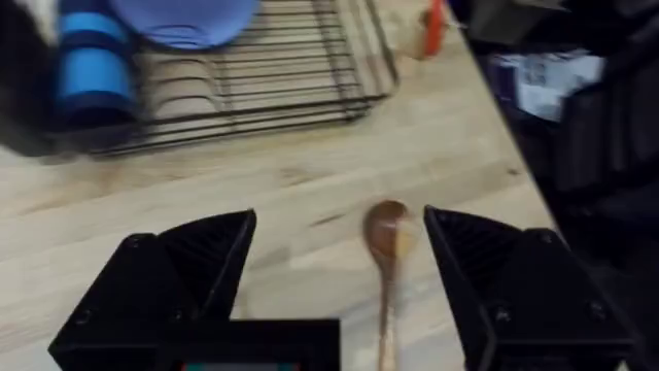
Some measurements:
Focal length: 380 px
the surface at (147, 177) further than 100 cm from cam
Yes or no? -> no
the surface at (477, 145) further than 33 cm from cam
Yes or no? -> yes
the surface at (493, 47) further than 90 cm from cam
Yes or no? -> yes
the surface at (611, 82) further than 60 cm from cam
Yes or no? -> yes
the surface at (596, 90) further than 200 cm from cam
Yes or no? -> no
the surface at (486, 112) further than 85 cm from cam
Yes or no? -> no
